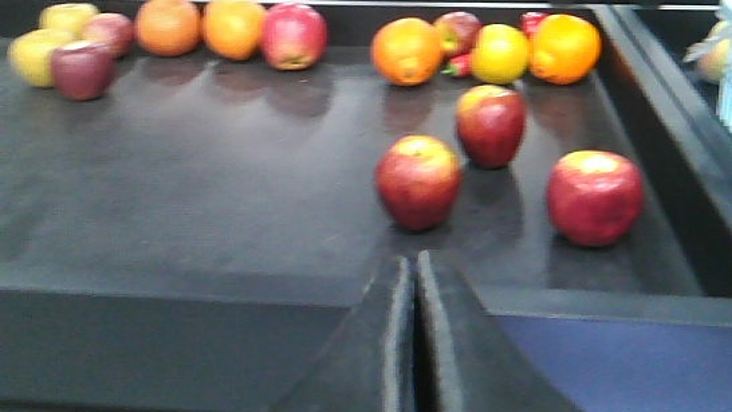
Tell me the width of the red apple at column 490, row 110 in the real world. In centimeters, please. 7.0 cm
